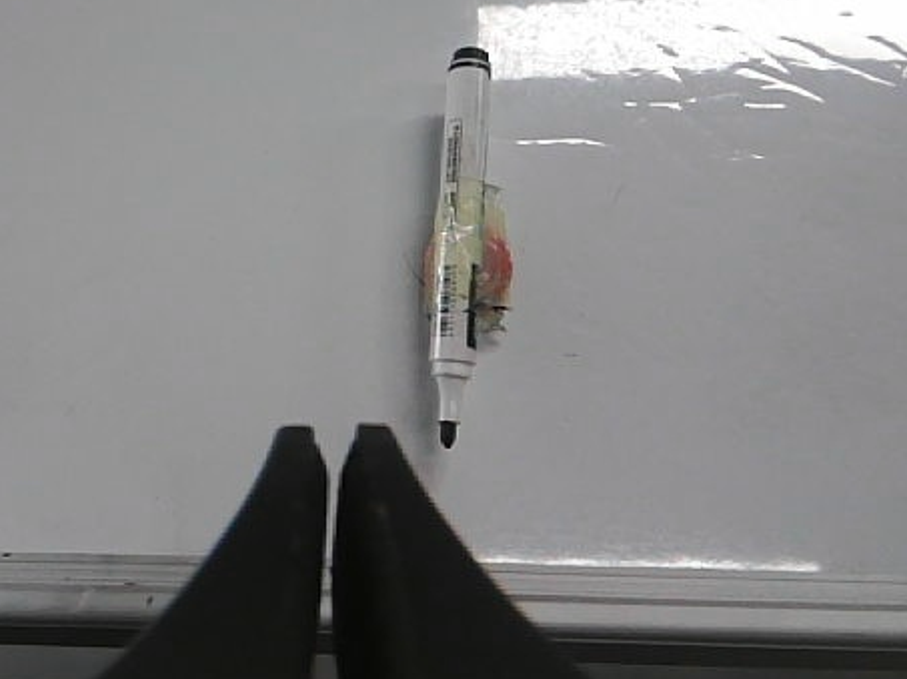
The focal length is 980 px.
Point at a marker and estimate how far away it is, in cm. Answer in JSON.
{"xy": [459, 215], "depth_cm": 32.7}
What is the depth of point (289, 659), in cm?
6.9
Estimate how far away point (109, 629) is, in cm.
30.5
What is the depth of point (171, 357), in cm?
33.7
